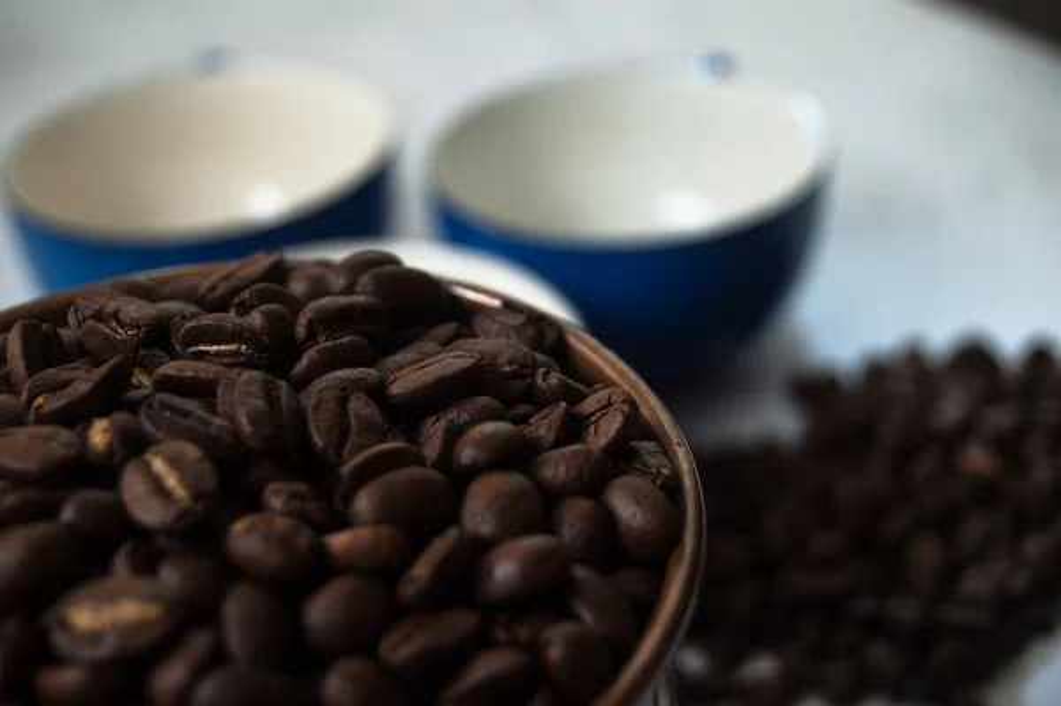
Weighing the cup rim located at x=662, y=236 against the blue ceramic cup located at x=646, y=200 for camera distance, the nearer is the cup rim.
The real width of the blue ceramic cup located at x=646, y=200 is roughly 3.2in.
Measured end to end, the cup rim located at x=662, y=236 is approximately 3.0in.
